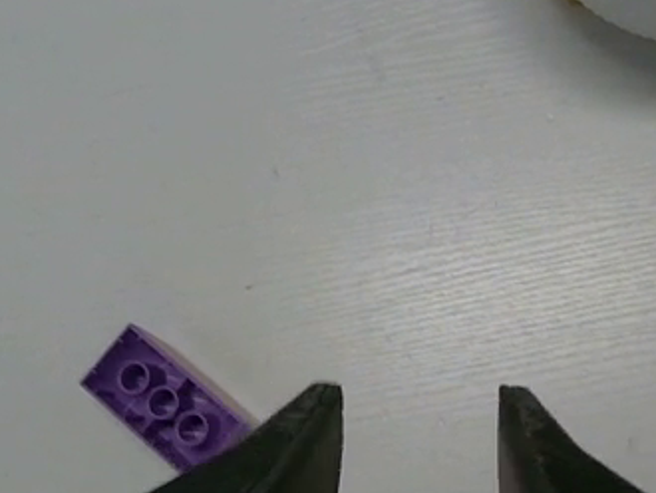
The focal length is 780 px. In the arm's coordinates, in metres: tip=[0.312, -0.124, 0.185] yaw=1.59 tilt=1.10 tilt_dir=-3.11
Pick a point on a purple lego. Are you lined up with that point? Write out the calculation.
Purple lego: pixel (150, 392)
Where the gripper would land if lowered straight down: (446, 444)
Gap right in the image: about -0.117 m
Gap up in the image: about 0.019 m
Image right, in the arm's axes = (cos(yaw), sin(yaw)) = (cos(1.59), sin(1.59)) = (-0.019, 1.000)
Image up, in the arm's axes = (-sin(yaw), cos(yaw)) = (-1.000, -0.019)
Move = gap right * image right + gap up * image up = -0.117 * (-0.019, 1.000) + 0.019 * (-1.000, -0.019) = (-0.017, -0.117) m
Target = tip + move = (0.312, -0.124) + (-0.017, -0.117) = (0.295, -0.241) m
Distance to move = sqrt((-0.017)^2 + (-0.117)^2) = 0.118 m
Lined up (within 0.02 m)? 0.118 >= 0.02, so no
